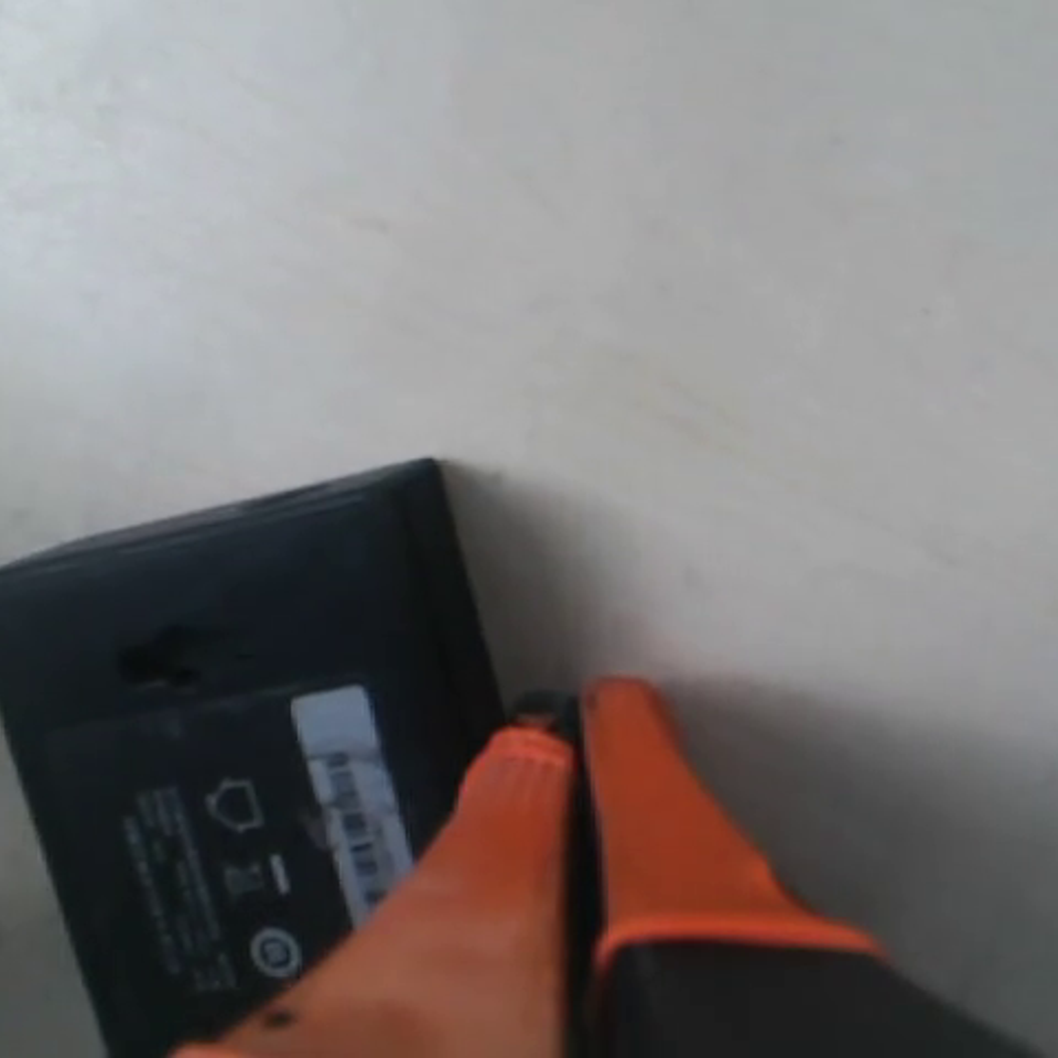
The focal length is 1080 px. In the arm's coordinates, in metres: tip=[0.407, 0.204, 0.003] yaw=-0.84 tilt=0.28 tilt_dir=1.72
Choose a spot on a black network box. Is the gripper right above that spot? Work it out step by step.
Black network box: at (247, 695)
Where the gripper would land: (619, 714)
Gap right in the image ≈ -0.036 m
Gap up in the image ≈ 0.011 m
Image right, in the arm's axes = (cos(yaw), sin(yaw)) = (cos(-0.84), sin(-0.84)) = (0.667, -0.745)
Image up, in the arm's axes = (-sin(yaw), cos(yaw)) = (0.745, 0.667)
Move = gap right × image right + gap up × image up = -0.036 × (0.667, -0.745) + 0.011 × (0.745, 0.667) = (-0.016, 0.034) m
Target = tip + move = (0.407, 0.204) + (-0.016, 0.034) = (0.391, 0.238) m
Length of the move = √((-0.016)² + 0.034²) = 0.038 m
Lined up (within 0.02 m)? 0.038 ≥ 0.02, so no
